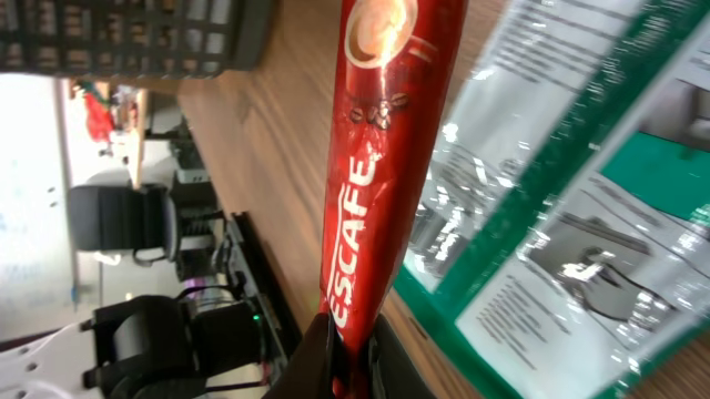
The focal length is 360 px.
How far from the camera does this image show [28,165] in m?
2.21

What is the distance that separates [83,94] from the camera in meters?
2.04

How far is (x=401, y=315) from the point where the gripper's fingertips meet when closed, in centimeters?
16.4

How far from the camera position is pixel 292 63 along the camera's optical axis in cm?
34.4

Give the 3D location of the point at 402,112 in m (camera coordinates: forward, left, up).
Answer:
(0.062, -0.009, 0.015)

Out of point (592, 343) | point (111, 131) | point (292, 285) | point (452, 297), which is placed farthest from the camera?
point (111, 131)

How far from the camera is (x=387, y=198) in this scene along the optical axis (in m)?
0.07

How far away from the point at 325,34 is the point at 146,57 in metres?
0.18

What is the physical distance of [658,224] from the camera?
0.12m

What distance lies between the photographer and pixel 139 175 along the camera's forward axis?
196.4 centimetres

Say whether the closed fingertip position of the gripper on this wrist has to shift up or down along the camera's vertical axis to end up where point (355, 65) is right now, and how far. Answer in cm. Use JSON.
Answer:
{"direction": "up", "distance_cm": 6.0}

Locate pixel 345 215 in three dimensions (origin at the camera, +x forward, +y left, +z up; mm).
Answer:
(74, 1, -4)

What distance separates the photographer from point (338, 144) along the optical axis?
0.243 ft

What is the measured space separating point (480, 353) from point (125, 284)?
146.35 inches

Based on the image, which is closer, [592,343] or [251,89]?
[592,343]

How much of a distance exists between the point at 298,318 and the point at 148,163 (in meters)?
2.35

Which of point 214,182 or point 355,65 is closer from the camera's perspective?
point 355,65

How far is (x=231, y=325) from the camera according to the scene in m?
0.34

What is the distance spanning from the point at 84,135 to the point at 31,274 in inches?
52.50

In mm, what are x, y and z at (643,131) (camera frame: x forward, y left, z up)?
(127, -104, 24)

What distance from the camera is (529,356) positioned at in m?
0.16

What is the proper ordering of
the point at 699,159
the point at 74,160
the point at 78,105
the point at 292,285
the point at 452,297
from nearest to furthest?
the point at 699,159 < the point at 452,297 < the point at 292,285 < the point at 78,105 < the point at 74,160

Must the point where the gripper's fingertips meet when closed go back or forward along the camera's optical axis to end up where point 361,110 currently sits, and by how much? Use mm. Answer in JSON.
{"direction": "back", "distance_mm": 28}

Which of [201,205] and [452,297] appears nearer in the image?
[452,297]

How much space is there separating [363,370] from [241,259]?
1.160ft

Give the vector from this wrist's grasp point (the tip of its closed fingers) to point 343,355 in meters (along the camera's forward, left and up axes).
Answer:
(-0.013, 0.002, -0.001)
